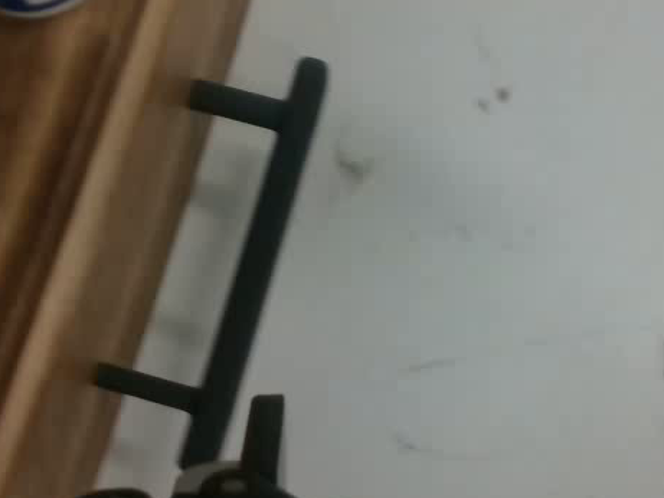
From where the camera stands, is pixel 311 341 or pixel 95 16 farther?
pixel 311 341

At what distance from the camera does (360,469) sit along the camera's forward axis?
394mm

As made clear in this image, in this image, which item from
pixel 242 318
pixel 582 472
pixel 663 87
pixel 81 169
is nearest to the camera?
pixel 81 169

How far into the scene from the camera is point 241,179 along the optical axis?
17.16 inches

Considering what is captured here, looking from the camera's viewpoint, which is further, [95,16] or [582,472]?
[582,472]

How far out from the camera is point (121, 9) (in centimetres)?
30.7

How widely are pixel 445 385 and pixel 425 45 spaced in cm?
17.7

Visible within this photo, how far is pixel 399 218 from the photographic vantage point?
1.406 ft

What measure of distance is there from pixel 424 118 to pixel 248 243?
0.139 m

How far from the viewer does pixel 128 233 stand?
0.339 meters

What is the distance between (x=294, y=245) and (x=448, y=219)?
3.03 inches

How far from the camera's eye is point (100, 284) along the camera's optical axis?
1.041 feet

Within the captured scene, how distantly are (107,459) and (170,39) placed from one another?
19.1 cm

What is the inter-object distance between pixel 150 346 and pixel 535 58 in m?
0.243

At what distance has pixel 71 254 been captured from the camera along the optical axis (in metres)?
0.291

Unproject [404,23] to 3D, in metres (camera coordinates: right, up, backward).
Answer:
(0.038, 0.118, -0.459)

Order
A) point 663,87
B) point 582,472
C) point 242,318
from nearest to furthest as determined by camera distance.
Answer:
point 242,318
point 582,472
point 663,87

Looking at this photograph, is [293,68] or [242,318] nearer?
[242,318]

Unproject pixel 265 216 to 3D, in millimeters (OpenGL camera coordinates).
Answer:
(-27, 13, -353)

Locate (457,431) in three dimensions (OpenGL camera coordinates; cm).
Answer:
(5.8, -8.4, -40.0)

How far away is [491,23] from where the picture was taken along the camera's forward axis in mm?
459

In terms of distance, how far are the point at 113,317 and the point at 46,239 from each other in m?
0.066

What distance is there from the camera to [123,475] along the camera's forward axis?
393 millimetres
